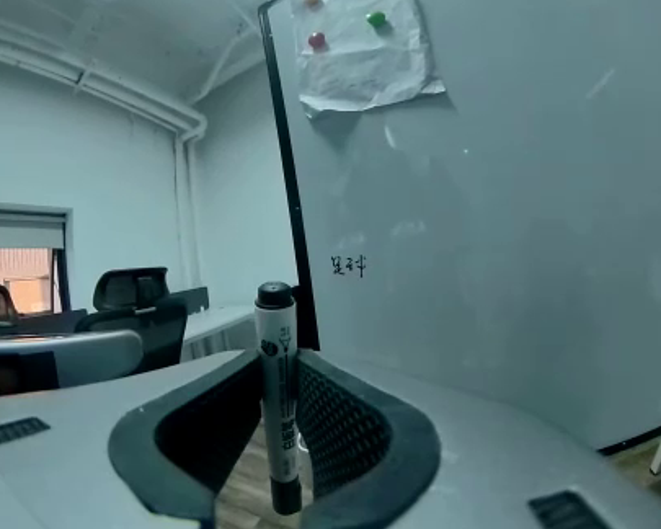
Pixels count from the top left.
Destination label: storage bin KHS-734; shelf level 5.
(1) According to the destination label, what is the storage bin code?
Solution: The storage bin code is KHS-734.
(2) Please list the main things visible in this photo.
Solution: Marker, whiteboard, paper sheet, office chair, window, pipes
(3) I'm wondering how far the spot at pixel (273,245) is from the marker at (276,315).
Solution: About 235 centimetres.
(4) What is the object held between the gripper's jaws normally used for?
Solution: It is normally used for writing or drawing on a surface.
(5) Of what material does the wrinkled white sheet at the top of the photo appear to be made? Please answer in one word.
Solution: Paper
